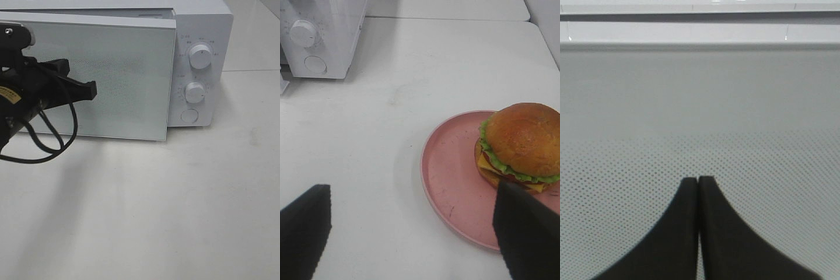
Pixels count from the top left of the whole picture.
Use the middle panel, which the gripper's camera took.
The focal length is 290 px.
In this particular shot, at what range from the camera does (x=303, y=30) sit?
42.0 cm

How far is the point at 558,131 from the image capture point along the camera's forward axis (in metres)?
0.328

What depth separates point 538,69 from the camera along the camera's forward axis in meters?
0.576

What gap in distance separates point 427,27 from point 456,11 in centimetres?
10.6

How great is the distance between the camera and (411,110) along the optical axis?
0.492 metres

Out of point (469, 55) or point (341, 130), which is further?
point (469, 55)

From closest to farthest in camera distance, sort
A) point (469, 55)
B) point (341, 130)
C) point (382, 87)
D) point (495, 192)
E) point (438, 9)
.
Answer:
1. point (495, 192)
2. point (341, 130)
3. point (382, 87)
4. point (469, 55)
5. point (438, 9)

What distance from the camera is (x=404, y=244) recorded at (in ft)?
1.146

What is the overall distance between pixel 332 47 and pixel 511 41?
0.391m

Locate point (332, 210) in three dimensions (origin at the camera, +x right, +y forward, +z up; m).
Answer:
(-0.111, 0.373, -0.089)

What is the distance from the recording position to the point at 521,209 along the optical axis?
0.098m

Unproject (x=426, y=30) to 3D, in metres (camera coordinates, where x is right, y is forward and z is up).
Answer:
(0.014, 0.656, 0.249)

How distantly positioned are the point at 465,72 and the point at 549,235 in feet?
1.669

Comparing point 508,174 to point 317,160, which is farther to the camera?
point 317,160

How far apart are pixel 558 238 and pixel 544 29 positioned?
0.679 meters

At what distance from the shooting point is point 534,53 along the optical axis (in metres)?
0.610

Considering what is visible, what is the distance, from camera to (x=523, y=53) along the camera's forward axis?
61.0 cm
